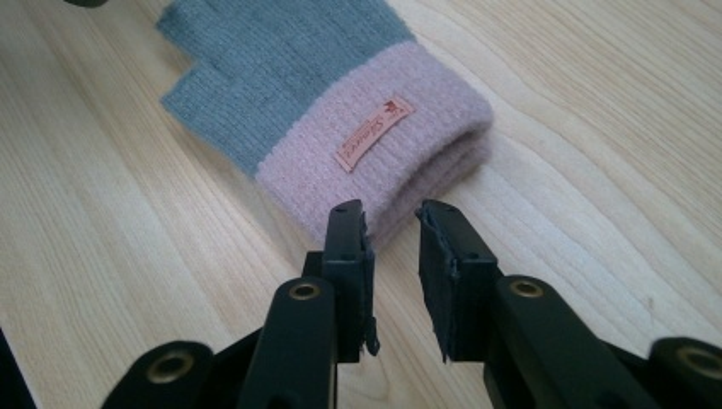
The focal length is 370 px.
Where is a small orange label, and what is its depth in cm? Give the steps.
Position in the image: (397, 108)
Edge pixels: (340, 162), (404, 101)
Size in the image = √((404 - 340)² + (162 - 101)²) = 88 px
Real size ≈ 3.4 cm
Depth = focal length · real size / size in the image = 370 · 3.4 / 88 = 14.3 cm
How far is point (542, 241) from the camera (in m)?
0.15
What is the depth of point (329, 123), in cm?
14.9
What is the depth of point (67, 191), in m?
0.18
